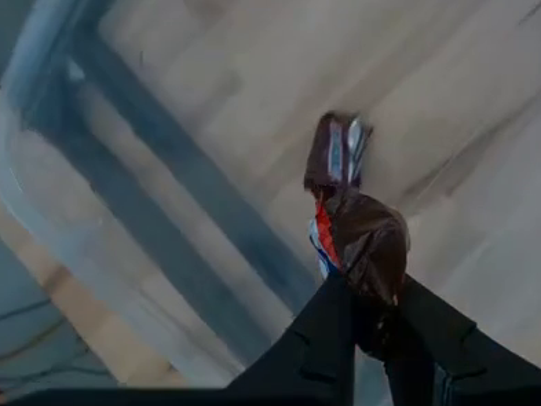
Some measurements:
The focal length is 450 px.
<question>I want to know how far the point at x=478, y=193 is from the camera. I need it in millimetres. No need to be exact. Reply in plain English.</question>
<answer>The picture puts the point at x=478, y=193 at a depth of 255 mm.</answer>
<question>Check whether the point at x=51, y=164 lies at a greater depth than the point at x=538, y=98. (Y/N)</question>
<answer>Y</answer>
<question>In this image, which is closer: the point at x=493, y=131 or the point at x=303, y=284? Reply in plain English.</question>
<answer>Of the point at x=303, y=284 and the point at x=493, y=131, the one nearer the lens is the point at x=493, y=131.</answer>
